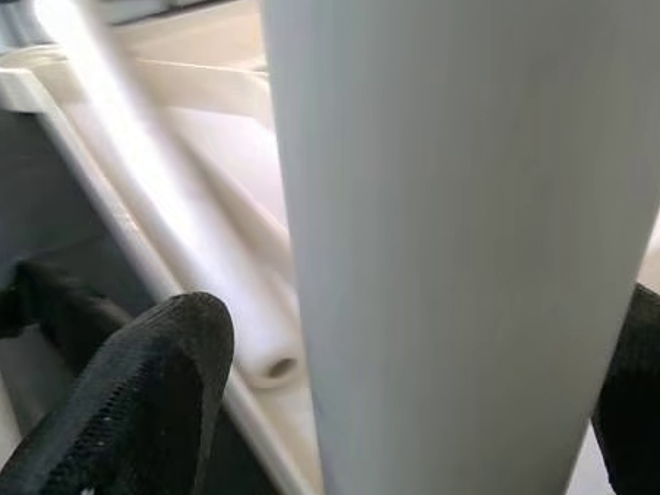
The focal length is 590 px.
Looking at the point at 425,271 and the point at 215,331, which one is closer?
the point at 425,271

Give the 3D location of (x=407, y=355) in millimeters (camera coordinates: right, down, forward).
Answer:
(8, 11, 60)

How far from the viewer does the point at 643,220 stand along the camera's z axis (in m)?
0.06

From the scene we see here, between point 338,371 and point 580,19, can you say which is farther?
point 338,371

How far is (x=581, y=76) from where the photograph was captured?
0.05 meters

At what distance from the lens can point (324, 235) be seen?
0.06 m

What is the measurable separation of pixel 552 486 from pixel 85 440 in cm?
5.7

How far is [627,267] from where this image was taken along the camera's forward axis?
5.9 cm

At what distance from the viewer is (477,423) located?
64 millimetres

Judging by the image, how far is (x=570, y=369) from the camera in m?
0.06

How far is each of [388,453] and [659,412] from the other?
3.2cm

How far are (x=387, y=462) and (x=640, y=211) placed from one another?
3.9 centimetres

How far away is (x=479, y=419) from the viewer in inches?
2.51

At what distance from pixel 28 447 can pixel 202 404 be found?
23 mm

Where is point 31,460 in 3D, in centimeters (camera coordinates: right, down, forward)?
(-3.0, 2.2, 6.2)

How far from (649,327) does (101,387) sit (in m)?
0.07

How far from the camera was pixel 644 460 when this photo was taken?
69 millimetres

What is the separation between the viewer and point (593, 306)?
0.196ft

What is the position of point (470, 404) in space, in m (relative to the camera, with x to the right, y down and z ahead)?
(0.015, 0.017, 0.062)
